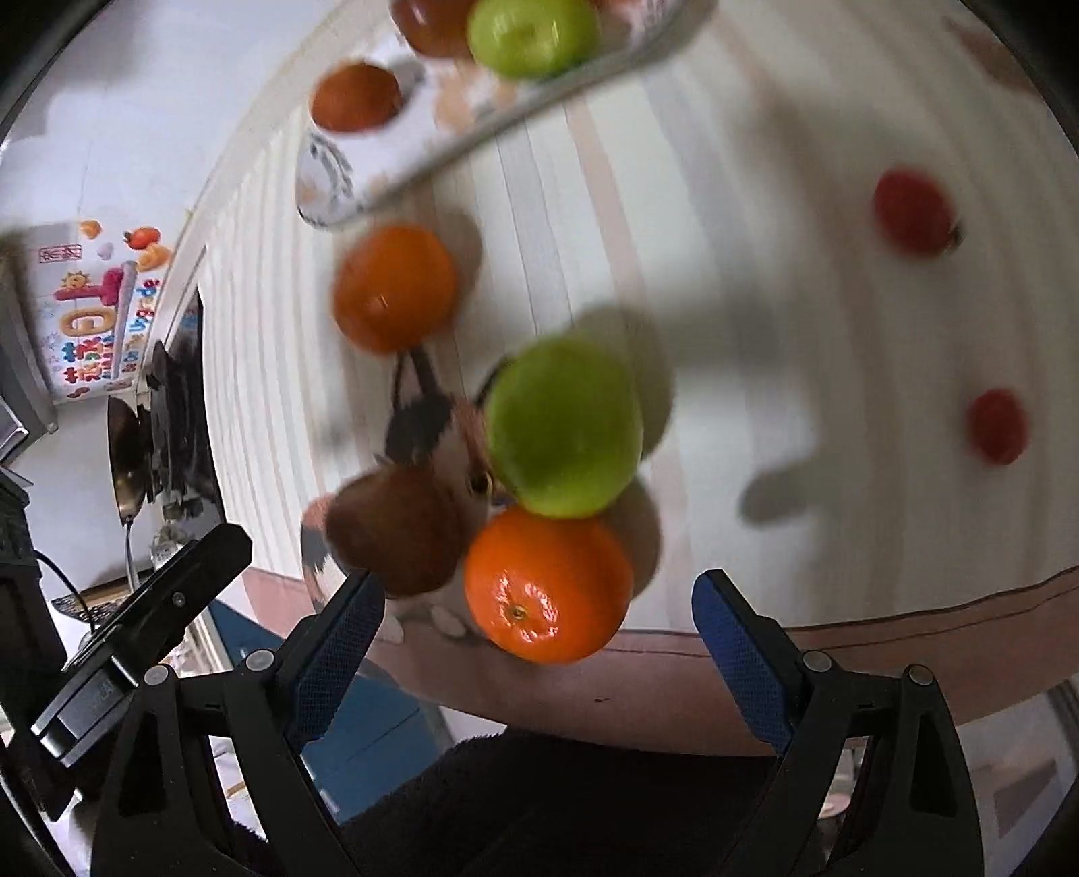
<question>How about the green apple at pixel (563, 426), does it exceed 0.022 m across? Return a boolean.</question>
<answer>True</answer>
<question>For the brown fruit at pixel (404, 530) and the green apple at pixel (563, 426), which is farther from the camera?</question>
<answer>The brown fruit, I'd say.</answer>
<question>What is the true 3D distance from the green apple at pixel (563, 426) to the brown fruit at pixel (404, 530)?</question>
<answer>The distance is about 8.9 cm.</answer>
